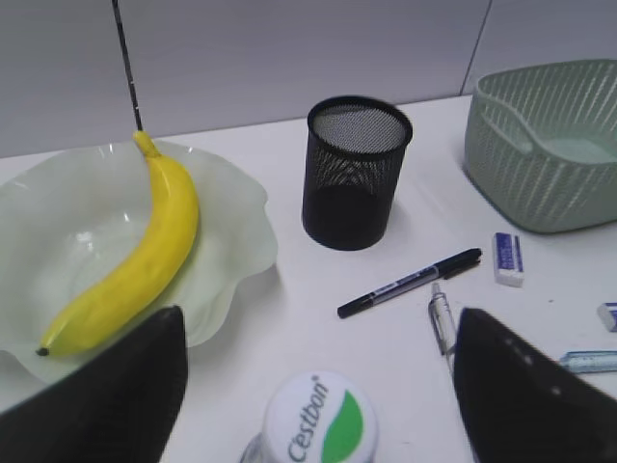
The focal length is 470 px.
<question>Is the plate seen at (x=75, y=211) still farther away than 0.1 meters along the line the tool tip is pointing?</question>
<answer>yes</answer>
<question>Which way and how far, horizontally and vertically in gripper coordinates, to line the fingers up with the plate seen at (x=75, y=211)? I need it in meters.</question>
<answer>left 0.195 meters; down 0.063 meters</answer>
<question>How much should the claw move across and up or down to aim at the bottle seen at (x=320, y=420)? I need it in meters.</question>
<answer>right 0.000 meters; down 0.023 meters</answer>
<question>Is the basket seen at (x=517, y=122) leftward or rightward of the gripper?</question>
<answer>right</answer>
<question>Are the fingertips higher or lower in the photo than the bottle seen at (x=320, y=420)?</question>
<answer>higher</answer>
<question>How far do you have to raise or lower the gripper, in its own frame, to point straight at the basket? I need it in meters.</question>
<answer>up 0.005 meters</answer>
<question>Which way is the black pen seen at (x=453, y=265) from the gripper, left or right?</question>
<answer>right</answer>
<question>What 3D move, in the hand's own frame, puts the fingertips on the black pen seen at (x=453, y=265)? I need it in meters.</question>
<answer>right 0.116 meters; down 0.107 meters; forward 0.255 meters</answer>
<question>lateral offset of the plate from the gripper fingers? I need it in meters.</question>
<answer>left 0.195 meters</answer>
